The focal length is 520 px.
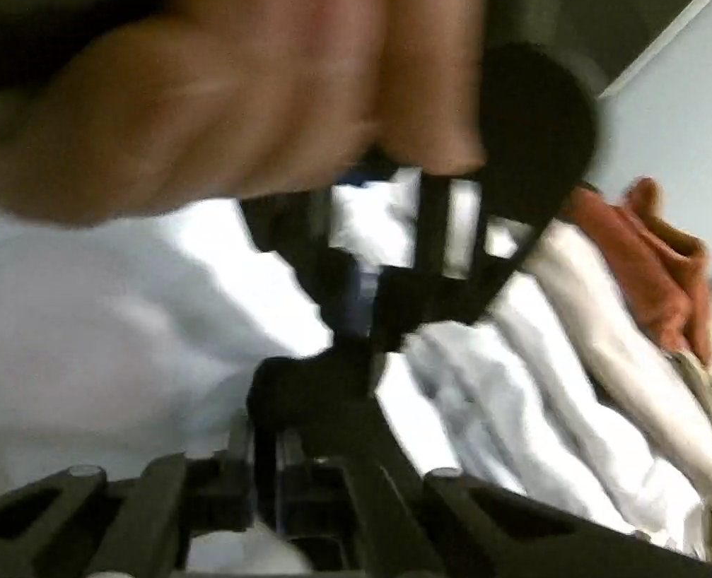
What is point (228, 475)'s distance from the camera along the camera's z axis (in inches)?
3.66

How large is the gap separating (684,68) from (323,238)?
2047 mm

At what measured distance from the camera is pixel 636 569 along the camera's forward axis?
2.24 inches

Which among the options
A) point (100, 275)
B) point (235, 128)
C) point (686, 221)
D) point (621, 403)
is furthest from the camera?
point (686, 221)

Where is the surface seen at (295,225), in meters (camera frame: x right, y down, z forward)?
(-0.021, -0.022, 0.183)

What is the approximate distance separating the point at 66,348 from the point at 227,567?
0.094 metres

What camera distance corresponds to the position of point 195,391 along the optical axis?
197 mm

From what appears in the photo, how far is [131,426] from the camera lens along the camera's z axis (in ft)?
0.542

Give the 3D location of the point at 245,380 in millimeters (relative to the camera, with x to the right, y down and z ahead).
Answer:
(-47, 39, 222)

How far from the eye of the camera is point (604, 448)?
25.8cm

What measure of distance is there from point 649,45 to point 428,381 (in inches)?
79.58

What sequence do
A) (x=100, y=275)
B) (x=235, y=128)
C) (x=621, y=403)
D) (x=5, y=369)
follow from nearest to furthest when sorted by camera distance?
(x=235, y=128), (x=5, y=369), (x=100, y=275), (x=621, y=403)

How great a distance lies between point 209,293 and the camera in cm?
24.4

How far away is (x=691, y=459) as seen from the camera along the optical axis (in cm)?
24.1

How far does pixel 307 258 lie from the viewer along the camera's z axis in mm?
191

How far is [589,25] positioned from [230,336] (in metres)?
1.853

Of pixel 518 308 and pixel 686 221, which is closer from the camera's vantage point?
pixel 518 308

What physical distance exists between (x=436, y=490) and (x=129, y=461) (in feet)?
0.379

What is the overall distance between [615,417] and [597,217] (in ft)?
1.374

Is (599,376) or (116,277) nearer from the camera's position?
(116,277)

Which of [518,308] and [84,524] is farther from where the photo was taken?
[518,308]

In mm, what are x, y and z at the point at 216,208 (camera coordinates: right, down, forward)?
(-80, -47, 300)

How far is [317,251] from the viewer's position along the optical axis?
19.2cm
